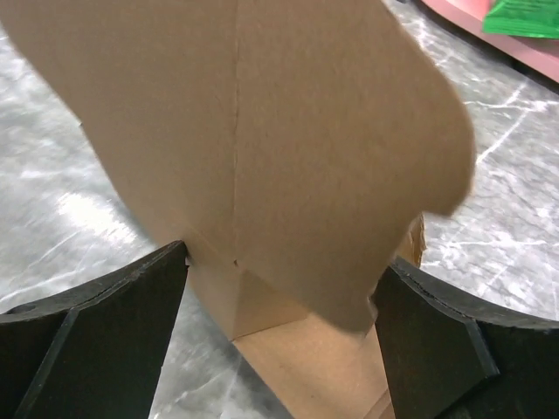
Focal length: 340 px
(1) find the forward offset of the green packet from the fingertips along the gripper's pointing direction
Solution: 0.271 meters
(2) I need to center on the green packet. Shift left or right?
Solution: right
